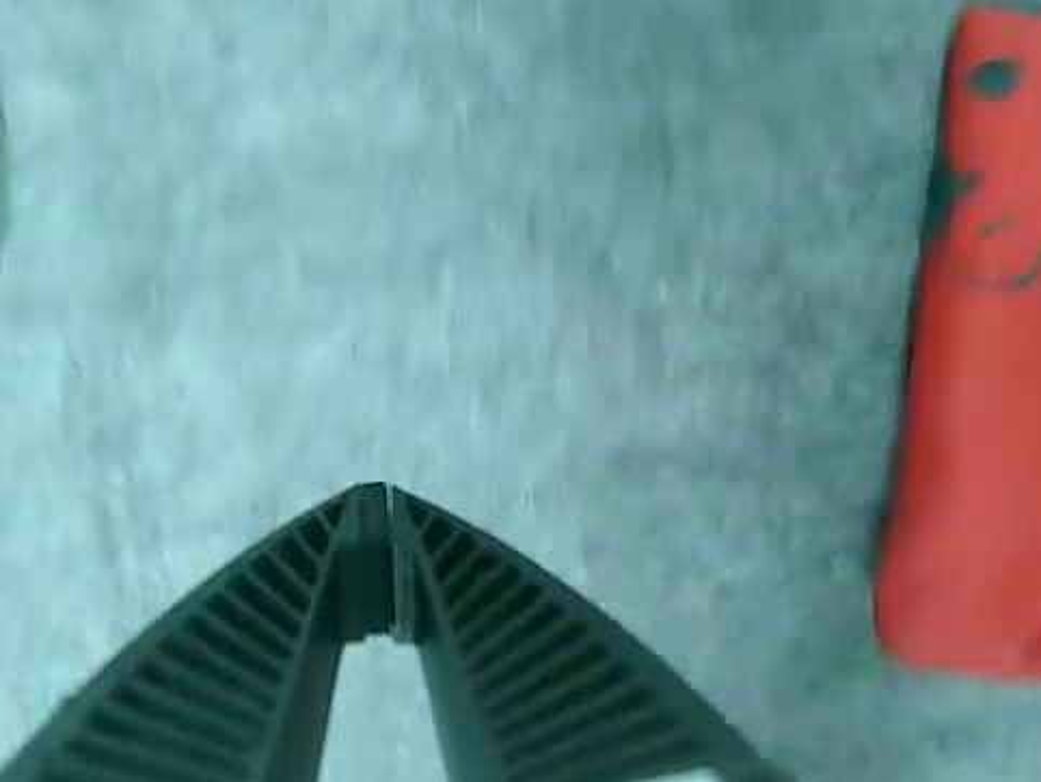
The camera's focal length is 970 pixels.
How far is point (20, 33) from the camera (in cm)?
23.4
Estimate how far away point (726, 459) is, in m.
0.246
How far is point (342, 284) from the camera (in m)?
0.241
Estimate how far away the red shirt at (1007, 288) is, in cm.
22.3
